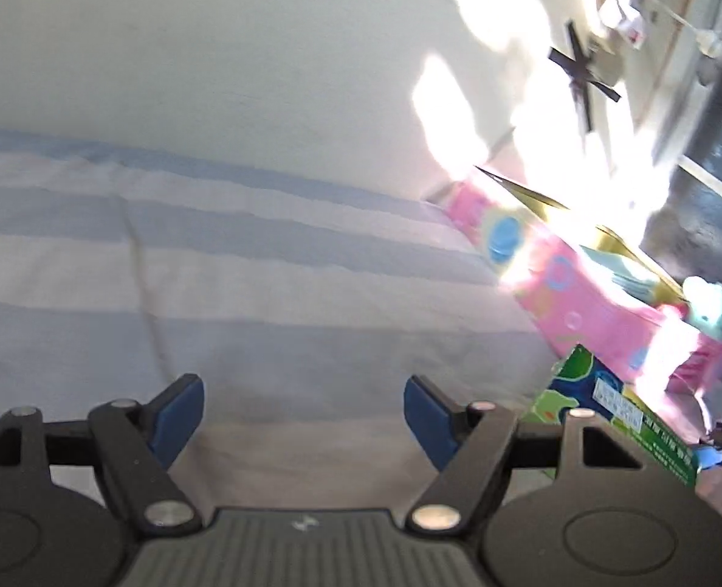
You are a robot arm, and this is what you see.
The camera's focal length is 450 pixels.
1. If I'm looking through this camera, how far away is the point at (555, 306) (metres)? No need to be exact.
Somewhere near 0.35 m.
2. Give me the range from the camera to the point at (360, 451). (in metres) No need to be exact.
The camera is 0.18 m from the point at (360, 451).
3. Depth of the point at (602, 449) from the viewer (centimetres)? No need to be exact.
Maybe 8 cm.
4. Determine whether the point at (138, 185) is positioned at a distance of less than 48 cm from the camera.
Yep
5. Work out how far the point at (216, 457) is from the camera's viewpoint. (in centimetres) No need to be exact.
Somewhere near 15 cm.
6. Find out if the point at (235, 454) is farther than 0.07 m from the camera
Yep
